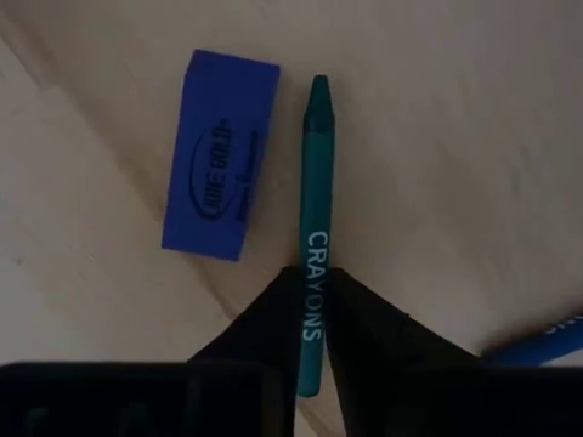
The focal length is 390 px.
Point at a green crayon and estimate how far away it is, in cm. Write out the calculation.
Position in the image: (316, 182)
Endpoints: (308, 397), (321, 76)
Span in pixels = sqrt((321 - 308)^2 + (397 - 76)^2) = 321 px
Actual span: about 8.7 cm
Depth = focal length * actual span / span in pixels = 390 * 8.7 / 321 = 10.6 cm
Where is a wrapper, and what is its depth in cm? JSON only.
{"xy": [312, 285], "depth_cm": 10.3}
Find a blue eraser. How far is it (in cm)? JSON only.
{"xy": [220, 154], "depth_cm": 9.6}
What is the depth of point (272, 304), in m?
0.08
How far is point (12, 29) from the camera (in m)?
0.10
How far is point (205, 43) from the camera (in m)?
0.10
